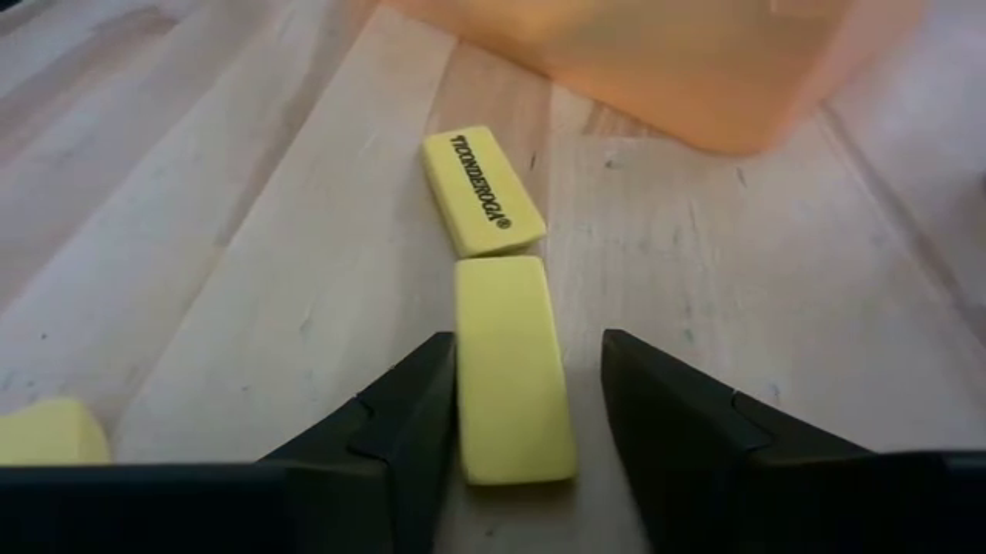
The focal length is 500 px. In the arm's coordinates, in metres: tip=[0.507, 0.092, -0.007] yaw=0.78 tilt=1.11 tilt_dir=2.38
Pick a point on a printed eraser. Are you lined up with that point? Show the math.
Printed eraser: at (481, 191)
Where the gripper would land if lowered vertically: (538, 357)
Offset right in the image ≈ -0.013 m
Offset up in the image ≈ 0.047 m
Image right, in the arm's axes = (cos(yaw), sin(yaw)) = (cos(0.78), sin(0.78)) = (0.711, 0.703)
Image up, in the arm's axes = (-sin(yaw), cos(yaw)) = (-0.703, 0.711)
Move = offset right × image right + offset up × image up = -0.013 × (0.711, 0.703) + 0.047 × (-0.703, 0.711) = (-0.042, 0.024) m
Goal = tip + move = (0.507, 0.092) + (-0.042, 0.024) = (0.465, 0.116) m
Length of the move = √((-0.042)² + 0.024²) = 0.048 m
Lined up (within 0.02 m)? 0.048 ≥ 0.02, so no
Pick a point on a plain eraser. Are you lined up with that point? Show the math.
Plain eraser: at (512, 367)
Where the gripper would land if lowered vertically: (538, 357)
Offset right in the image ≈ -0.006 m
Offset up in the image ≈ -0.006 m
Image right, in the arm's axes = (cos(yaw), sin(yaw)) = (cos(0.78), sin(0.78)) = (0.711, 0.703)
Image up, in the arm's axes = (-sin(yaw), cos(yaw)) = (-0.703, 0.711)
Move = offset right × image right + offset up × image up = -0.006 × (0.711, 0.703) + (-0.006) × (-0.703, 0.711) = (0.000, -0.008) m
Goal = tip + move = (0.507, 0.092) + (0.000, -0.008) = (0.507, 0.084) m
Length of the move = √(0.000² + (-0.008)²) = 0.008 m
Lined up (within 0.02 m)? 0.008 < 0.02, so yes
